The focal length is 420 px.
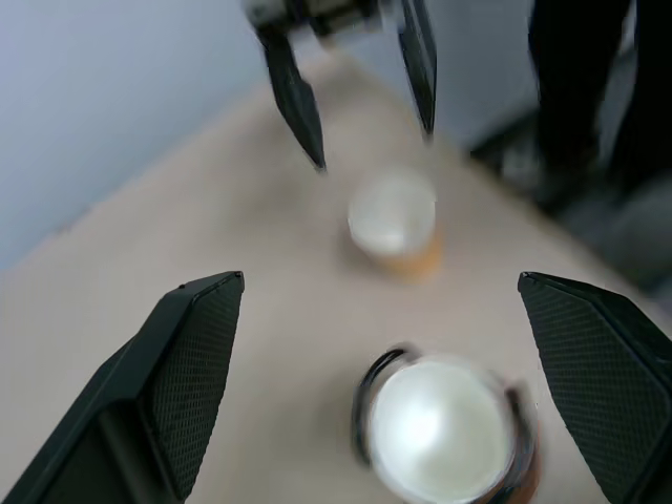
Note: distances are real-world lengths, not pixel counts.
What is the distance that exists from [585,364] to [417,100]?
153 mm

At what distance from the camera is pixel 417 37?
194 mm

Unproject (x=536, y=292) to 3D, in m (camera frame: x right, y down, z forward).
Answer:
(0.047, 0.009, 0.097)

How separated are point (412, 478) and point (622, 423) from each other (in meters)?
0.18

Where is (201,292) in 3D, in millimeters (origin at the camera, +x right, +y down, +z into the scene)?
(-26, 7, 79)

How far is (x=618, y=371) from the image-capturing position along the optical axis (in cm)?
6.7

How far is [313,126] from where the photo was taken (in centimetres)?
22.0

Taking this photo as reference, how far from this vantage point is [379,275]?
1.283 ft

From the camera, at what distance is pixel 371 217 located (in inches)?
13.93

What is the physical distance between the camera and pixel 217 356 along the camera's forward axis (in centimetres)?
8.5

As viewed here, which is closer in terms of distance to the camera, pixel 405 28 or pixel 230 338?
pixel 230 338

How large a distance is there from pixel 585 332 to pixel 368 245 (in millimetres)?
263

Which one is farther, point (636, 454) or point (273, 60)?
point (273, 60)

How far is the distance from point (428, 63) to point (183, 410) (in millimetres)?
183

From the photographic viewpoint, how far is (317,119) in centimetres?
22.6

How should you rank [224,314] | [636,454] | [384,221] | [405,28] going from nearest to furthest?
[636,454] < [224,314] < [405,28] < [384,221]

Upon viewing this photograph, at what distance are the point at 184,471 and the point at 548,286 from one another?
0.08m

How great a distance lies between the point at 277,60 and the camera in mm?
209

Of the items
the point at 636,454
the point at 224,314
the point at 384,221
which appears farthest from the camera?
the point at 384,221

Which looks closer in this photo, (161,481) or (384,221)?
(161,481)

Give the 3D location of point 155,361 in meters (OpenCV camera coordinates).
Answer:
(-0.027, 0.016, 0.062)

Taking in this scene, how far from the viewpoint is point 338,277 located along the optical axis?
40.3cm

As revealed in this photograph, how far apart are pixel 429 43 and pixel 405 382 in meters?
0.18
